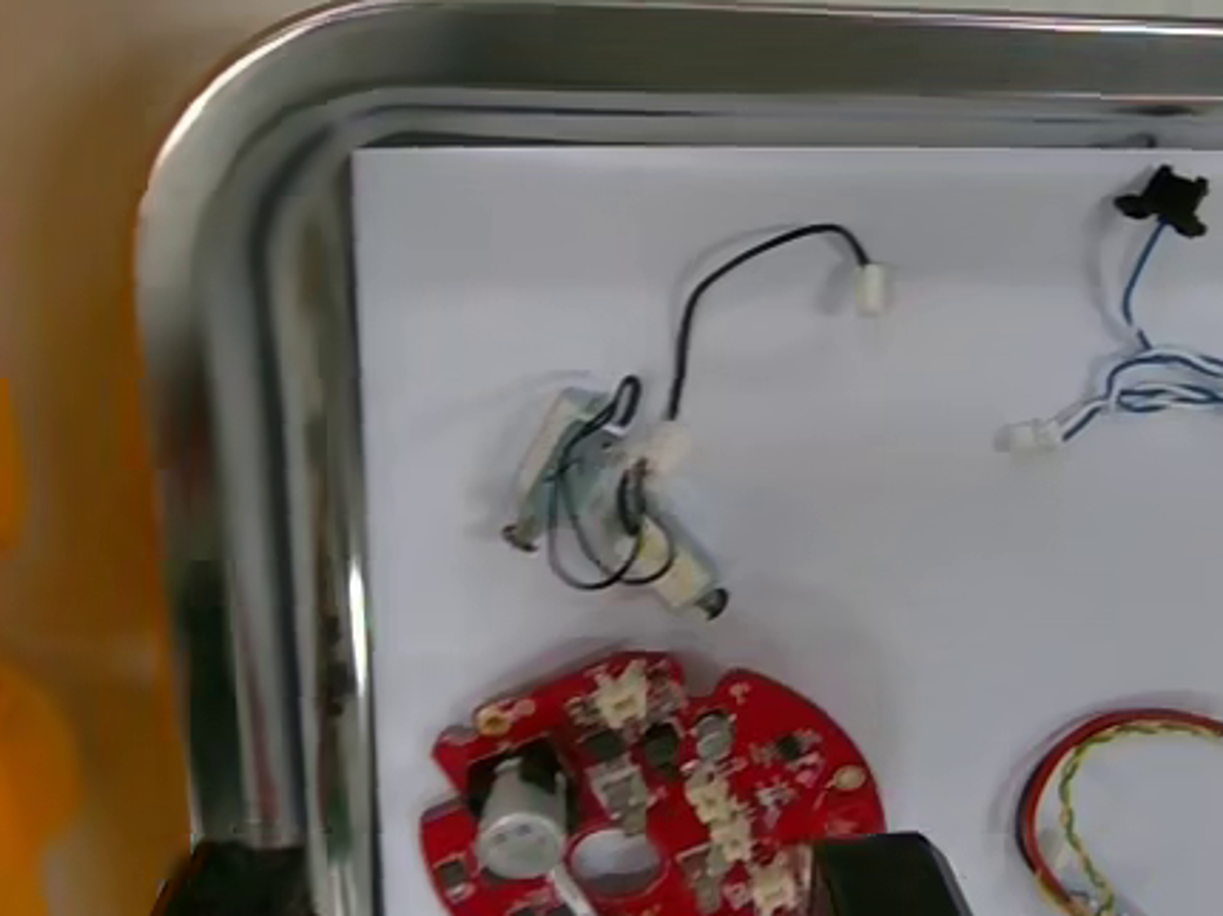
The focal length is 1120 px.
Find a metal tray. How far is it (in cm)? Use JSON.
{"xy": [246, 248], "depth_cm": 16.2}
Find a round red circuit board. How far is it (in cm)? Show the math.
Position in the image: (729, 797)
Opposite edges: (441, 899), (862, 759)
Apparent size = sqrt((862 - 441)^2 + (899 - 759)^2) = 444 px
Actual size: about 8.9 cm
Distance from the camera = focal length * actual size / apparent size = 1120 * 8.9 / 444 = 22.5 cm
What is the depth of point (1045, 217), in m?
0.20
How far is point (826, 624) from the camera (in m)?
0.22
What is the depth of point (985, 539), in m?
0.22
